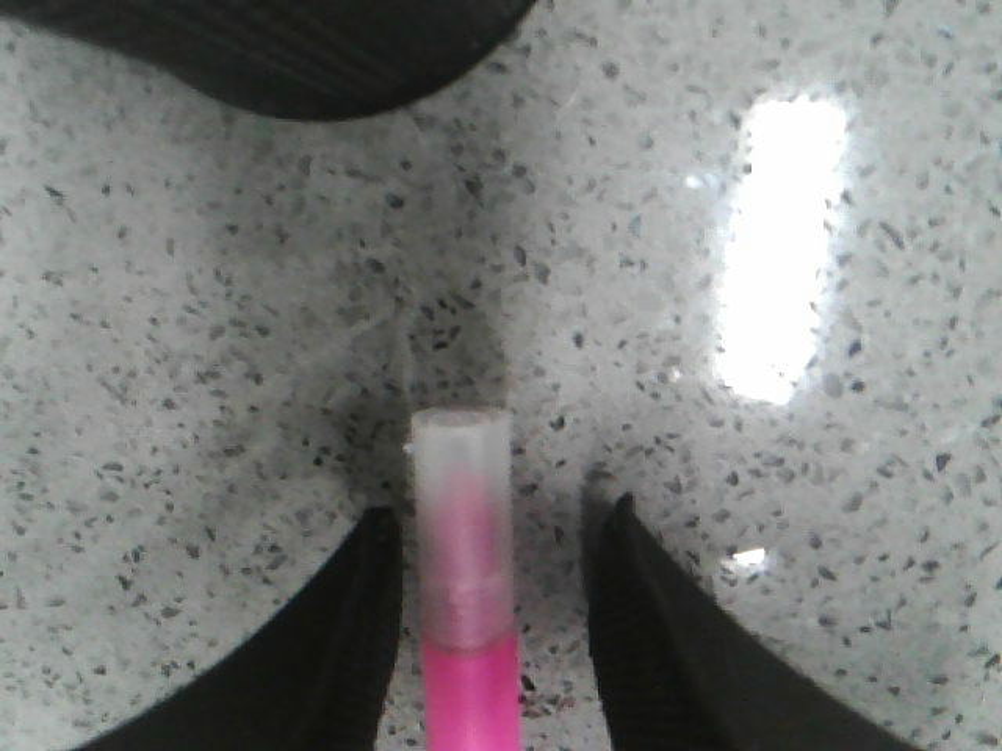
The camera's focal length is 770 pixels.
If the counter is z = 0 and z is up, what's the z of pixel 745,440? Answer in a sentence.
Its height is 0.0 in.
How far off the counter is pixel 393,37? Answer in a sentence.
Its height is 0.9 in.
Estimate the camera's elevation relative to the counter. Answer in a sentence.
The camera is at 4.6 in.
